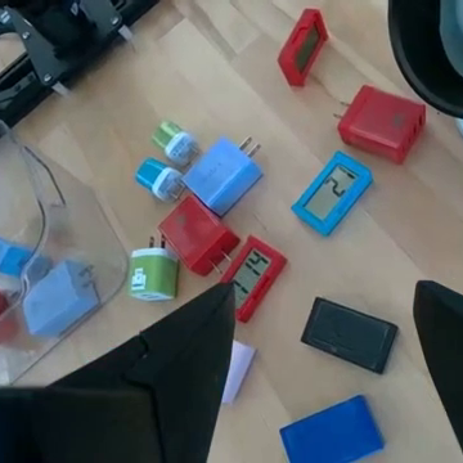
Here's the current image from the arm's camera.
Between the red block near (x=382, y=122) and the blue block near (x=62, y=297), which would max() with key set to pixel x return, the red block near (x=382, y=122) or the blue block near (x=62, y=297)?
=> The red block.
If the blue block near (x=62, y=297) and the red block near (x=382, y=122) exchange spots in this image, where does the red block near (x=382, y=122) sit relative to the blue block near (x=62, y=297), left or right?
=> Left.
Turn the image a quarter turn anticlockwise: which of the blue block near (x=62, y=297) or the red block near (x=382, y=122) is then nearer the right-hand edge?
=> The blue block.
